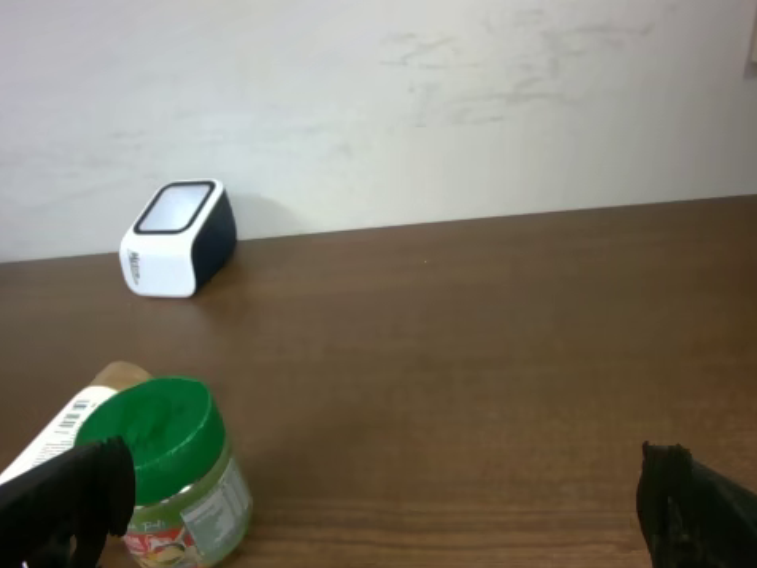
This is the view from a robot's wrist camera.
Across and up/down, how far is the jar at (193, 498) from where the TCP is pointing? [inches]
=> left 3 inches and down 5 inches
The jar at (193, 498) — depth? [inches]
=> 10 inches
